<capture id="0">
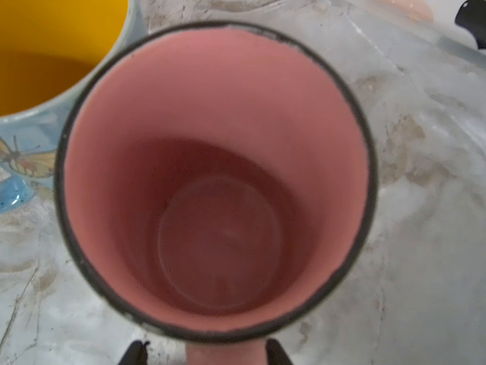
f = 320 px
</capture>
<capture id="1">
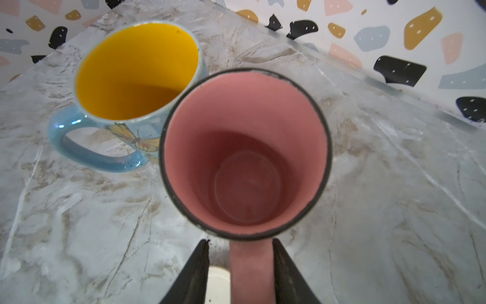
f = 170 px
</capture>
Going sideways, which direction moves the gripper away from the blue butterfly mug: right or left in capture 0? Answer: right
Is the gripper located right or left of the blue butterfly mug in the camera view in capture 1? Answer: right
